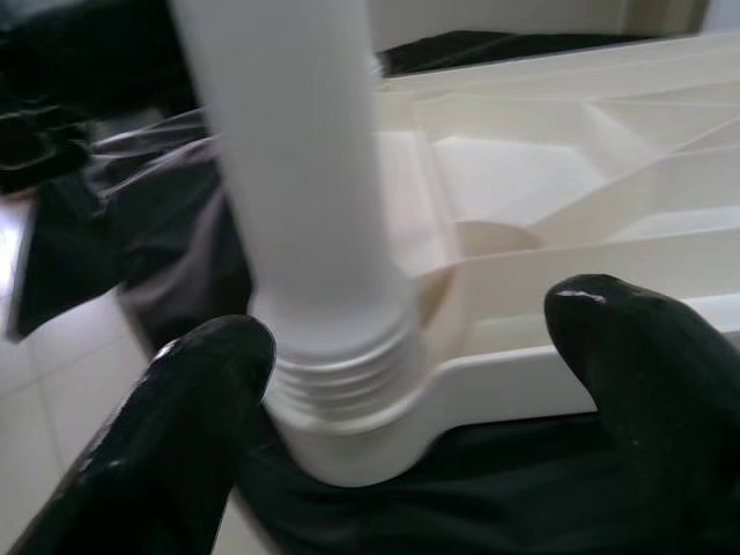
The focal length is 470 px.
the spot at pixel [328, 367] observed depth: 5 inches
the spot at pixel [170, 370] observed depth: 3 inches
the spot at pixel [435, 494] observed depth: 5 inches
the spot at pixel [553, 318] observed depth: 4 inches
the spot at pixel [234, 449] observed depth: 3 inches
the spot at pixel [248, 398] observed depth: 3 inches
